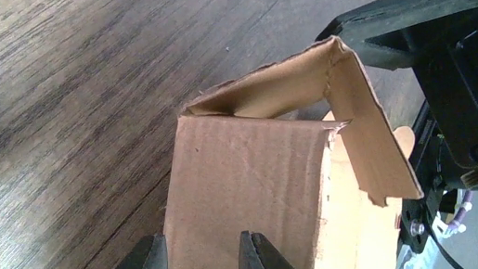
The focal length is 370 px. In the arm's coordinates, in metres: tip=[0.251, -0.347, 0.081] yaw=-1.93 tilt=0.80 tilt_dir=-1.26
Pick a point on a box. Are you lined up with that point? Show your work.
Box: pixel (256, 172)
Going straight down, the gripper lands at: (173, 243)
Offset right in the picture ~ 0.015 m
Offset up in the picture ~ 0.020 m
Picture right, in the arm's axes = (cos(yaw), sin(yaw)) = (cos(-1.93), sin(-1.93)) = (-0.352, -0.936)
Picture up, in the arm's axes = (-sin(yaw), cos(yaw)) = (0.936, -0.352)
Move = offset right * picture right + offset up * picture up = 0.015 * (-0.352, -0.936) + 0.020 * (0.936, -0.352) = (0.013, -0.021) m
New position = tip + move = (0.251, -0.347) + (0.013, -0.021) = (0.264, -0.368) m
Length of the move = sqrt(0.013**2 + (-0.021)**2) = 0.025 m
Lined up (within 0.02 m)? 0.025 >= 0.02, so no
